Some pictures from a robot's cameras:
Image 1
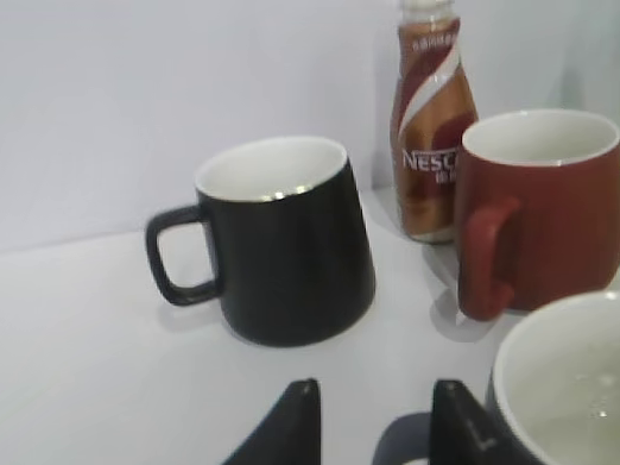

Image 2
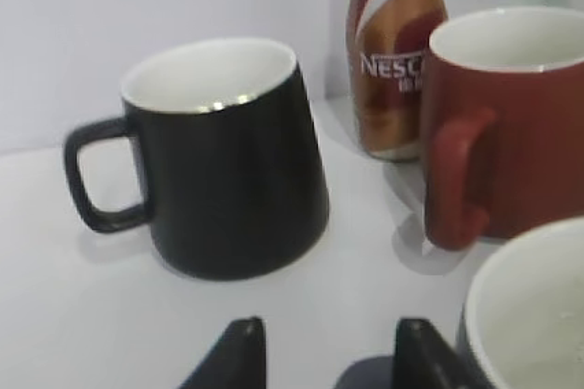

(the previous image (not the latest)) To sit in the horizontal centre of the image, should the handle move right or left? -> left
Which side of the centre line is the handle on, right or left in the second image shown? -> right
